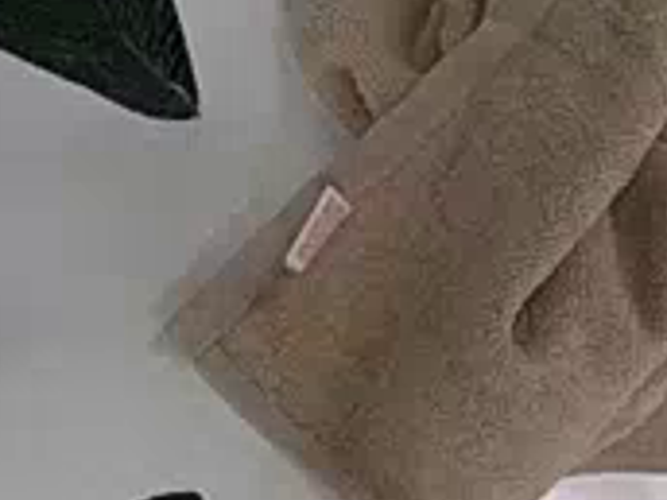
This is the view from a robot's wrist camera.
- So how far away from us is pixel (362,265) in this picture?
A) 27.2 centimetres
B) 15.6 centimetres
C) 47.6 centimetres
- A)
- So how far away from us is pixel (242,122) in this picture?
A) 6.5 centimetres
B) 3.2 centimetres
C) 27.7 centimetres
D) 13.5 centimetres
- C)
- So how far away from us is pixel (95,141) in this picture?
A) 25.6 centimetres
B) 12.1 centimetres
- A)
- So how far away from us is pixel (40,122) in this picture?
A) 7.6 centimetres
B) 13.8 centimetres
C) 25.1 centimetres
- C)
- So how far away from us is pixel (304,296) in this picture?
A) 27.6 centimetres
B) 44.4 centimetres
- A)
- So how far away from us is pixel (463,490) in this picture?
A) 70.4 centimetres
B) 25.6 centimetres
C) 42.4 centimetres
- B)
